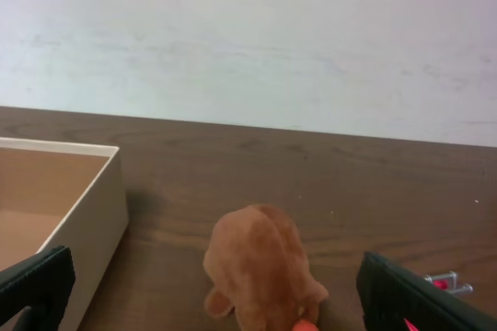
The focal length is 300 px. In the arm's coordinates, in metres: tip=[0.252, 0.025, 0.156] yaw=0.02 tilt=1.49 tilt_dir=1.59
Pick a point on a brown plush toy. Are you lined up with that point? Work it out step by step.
Brown plush toy: at (260, 268)
Where the gripper would land if lowered vertically: below the picture
Offset right in the picture ≈ 0.036 m
Offset up in the picture ≈ 0.087 m
Picture right, in the arm's axes = (cos(yaw), sin(yaw)) = (cos(0.02), sin(0.02)) = (1.000, 0.020)
Picture up, in the arm's axes = (-sin(yaw), cos(yaw)) = (-0.020, 1.000)
Move = offset right × picture right + offset up × picture up = 0.036 × (1.000, 0.020) + 0.087 × (-0.020, 1.000) = (0.034, 0.088) m
New position = tip + move = (0.252, 0.025) + (0.034, 0.088) = (0.286, 0.113) m
Distance to move = √(0.034² + 0.088²) = 0.094 m
Lined up (within 0.02 m)? 0.094 ≥ 0.02, so no
